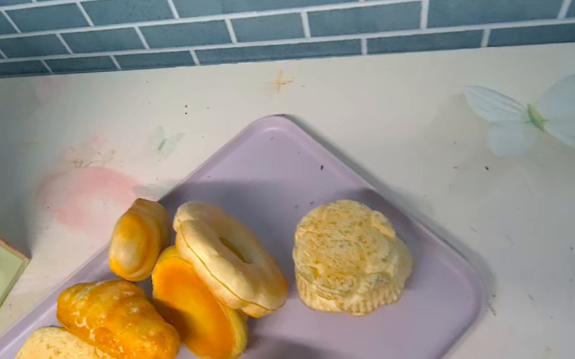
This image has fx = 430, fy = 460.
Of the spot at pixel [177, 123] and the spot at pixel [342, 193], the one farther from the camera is the spot at pixel [177, 123].
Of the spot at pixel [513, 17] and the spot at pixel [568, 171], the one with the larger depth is the spot at pixel [513, 17].
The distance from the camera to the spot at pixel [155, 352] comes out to 29.2 centimetres.
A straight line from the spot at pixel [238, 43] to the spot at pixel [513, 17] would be 29.1 centimetres long.
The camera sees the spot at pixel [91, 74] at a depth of 57.4 centimetres.
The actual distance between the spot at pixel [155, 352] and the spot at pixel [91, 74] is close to 41.5 centimetres.
